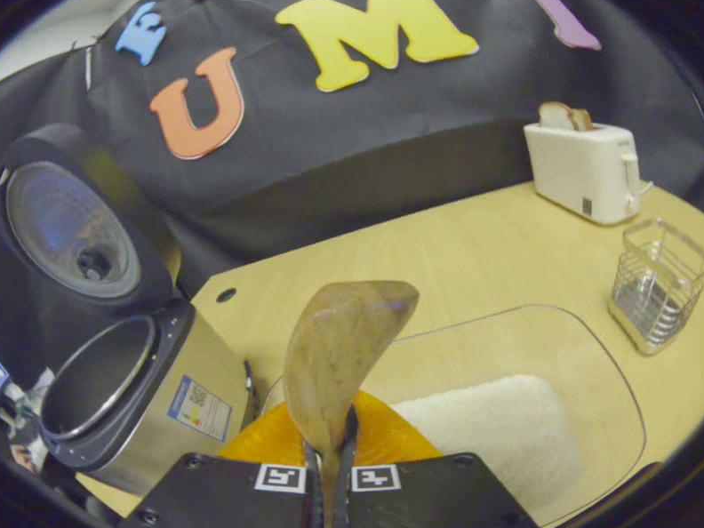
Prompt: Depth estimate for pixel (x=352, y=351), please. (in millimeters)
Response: 87mm

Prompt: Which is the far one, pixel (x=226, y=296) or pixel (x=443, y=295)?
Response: pixel (x=226, y=296)

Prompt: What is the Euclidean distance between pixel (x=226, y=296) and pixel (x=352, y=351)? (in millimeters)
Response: 585mm

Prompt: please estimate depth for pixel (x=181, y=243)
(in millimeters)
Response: 819mm

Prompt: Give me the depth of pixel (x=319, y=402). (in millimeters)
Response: 86mm

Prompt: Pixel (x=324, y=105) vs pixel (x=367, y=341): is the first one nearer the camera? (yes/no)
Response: no

